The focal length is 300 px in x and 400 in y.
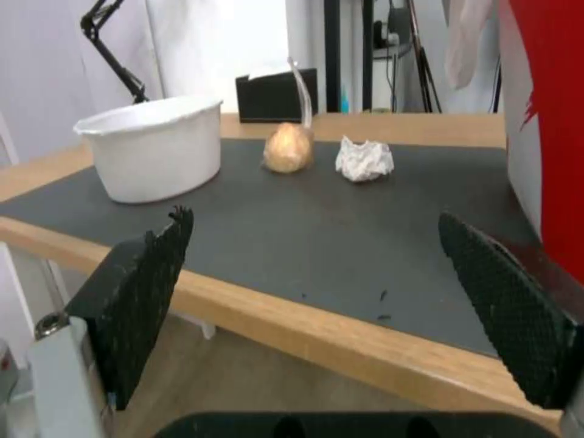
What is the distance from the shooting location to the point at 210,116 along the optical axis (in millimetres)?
474

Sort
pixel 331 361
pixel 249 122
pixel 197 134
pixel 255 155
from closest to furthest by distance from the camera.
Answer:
pixel 331 361
pixel 197 134
pixel 255 155
pixel 249 122

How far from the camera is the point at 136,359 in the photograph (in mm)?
85

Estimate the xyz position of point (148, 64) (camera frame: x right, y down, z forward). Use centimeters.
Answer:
(-55.1, -44.0, 111.6)

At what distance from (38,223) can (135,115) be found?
9.04 inches

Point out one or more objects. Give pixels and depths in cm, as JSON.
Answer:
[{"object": "bowl", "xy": [152, 146], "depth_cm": 41.8}, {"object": "tissue", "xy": [364, 159], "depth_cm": 44.3}]

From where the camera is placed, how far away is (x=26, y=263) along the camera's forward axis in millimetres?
695

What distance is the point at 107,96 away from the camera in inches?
49.61

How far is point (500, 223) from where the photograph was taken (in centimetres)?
32.2

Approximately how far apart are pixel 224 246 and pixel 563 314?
0.310 metres

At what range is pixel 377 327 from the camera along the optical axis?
0.765 ft

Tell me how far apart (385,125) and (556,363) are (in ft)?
2.138

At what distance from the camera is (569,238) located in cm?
19.4

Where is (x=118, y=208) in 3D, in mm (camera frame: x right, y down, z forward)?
(-264, -12, 442)

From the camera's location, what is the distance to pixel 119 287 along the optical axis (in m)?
0.079

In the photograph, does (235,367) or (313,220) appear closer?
(313,220)

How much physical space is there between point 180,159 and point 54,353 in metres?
0.409

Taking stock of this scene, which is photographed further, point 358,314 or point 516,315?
point 358,314
